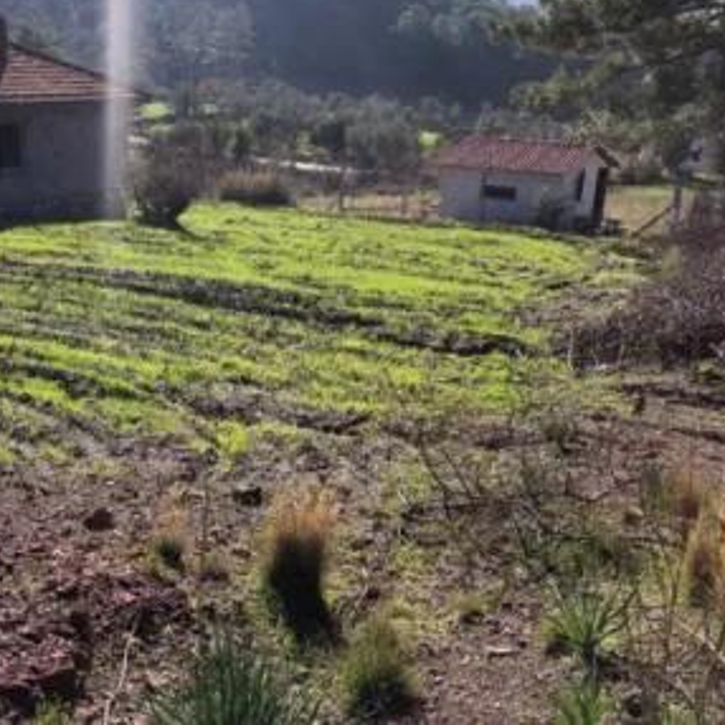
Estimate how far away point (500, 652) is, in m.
4.594
